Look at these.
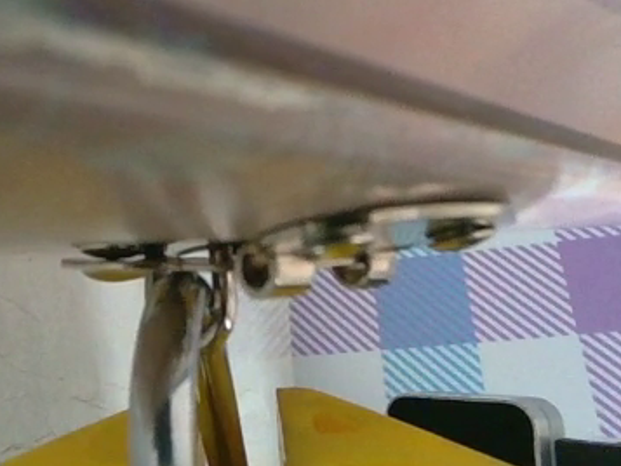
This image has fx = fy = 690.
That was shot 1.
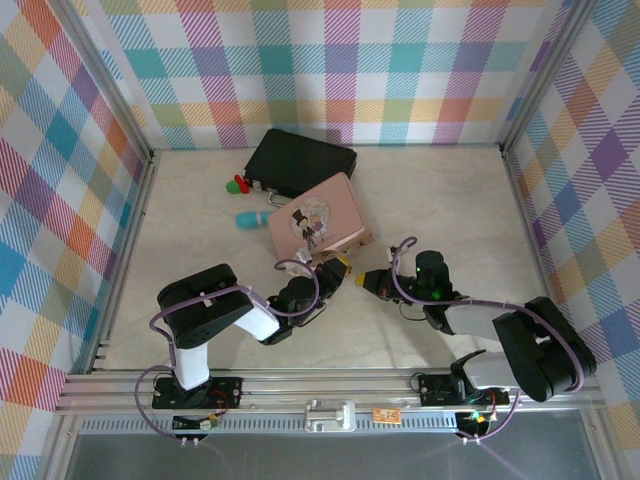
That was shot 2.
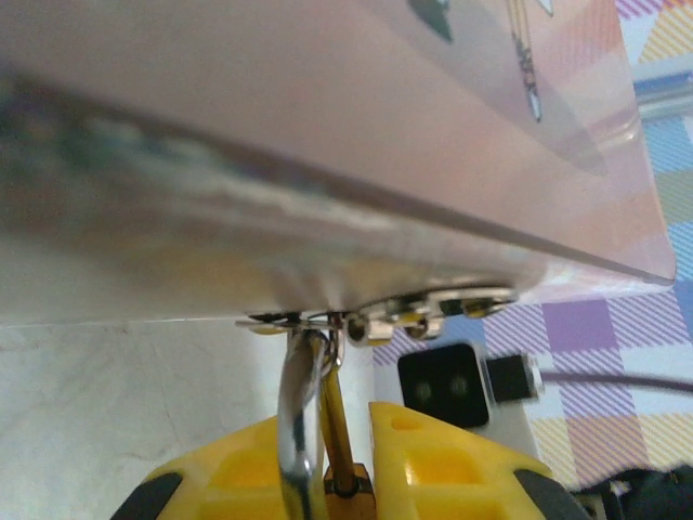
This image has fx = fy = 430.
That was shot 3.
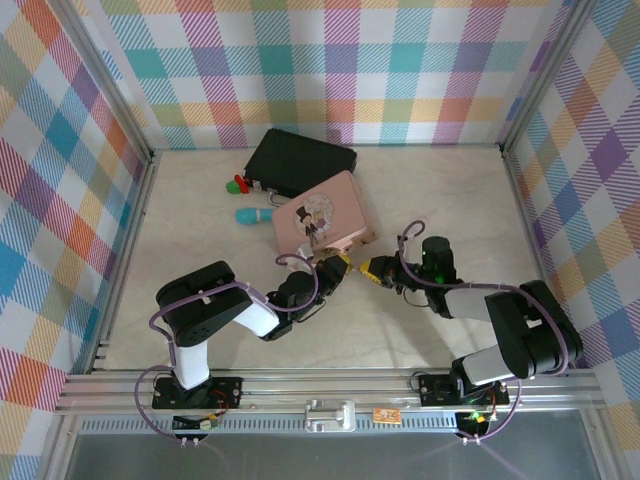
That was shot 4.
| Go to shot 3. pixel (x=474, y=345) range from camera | 20.2 centimeters |
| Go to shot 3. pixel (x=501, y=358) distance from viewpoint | 20.1 centimeters |
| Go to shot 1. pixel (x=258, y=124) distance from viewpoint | 4.6 centimeters |
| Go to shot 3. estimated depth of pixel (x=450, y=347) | 20.5 centimeters |
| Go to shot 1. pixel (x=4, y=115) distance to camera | 3.7 centimeters |
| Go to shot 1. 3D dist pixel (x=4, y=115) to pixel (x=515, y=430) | 17.1 centimeters |
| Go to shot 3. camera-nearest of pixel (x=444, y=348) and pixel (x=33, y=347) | pixel (x=33, y=347) |
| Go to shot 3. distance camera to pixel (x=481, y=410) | 19.2 centimeters |
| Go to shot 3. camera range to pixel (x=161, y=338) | 18.1 centimeters |
